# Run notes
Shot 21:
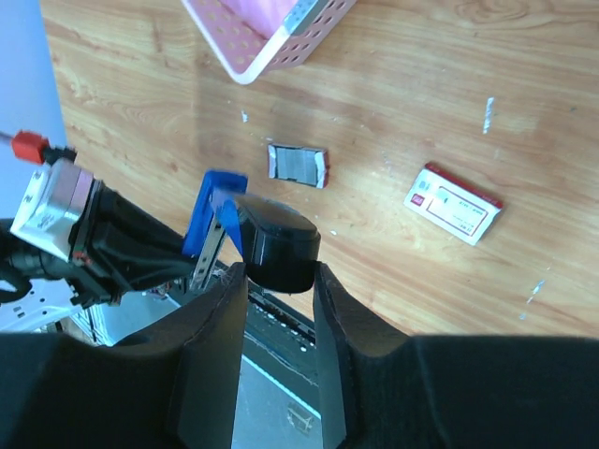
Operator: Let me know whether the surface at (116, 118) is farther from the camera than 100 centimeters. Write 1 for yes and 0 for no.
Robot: 0
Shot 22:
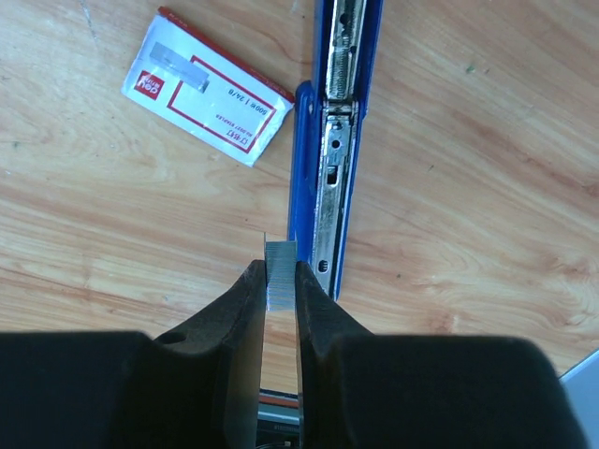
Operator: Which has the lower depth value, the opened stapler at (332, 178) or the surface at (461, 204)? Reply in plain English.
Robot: The opened stapler at (332, 178) is closer.
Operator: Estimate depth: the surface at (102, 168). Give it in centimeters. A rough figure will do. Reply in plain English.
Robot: Roughly 19 centimeters from the viewpoint.
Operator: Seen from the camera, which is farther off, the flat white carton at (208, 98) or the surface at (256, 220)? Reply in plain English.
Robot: The surface at (256, 220) lies farther out.
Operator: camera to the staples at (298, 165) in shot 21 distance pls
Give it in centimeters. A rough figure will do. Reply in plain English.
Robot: Roughly 38 centimeters from the viewpoint.
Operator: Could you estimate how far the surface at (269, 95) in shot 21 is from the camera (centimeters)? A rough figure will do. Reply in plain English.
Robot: Somewhere near 39 centimeters.
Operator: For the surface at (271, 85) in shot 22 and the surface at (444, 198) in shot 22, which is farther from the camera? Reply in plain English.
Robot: It's the surface at (444, 198) in shot 22.
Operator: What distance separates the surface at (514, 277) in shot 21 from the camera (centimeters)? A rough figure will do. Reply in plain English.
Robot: 30 centimeters, roughly.
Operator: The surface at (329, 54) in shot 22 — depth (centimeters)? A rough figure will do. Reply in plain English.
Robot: The depth is 15 centimeters.
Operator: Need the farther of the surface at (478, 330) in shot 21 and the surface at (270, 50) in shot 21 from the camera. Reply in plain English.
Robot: I think the surface at (478, 330) in shot 21.
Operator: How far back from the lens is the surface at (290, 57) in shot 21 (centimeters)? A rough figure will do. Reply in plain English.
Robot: Around 32 centimeters.
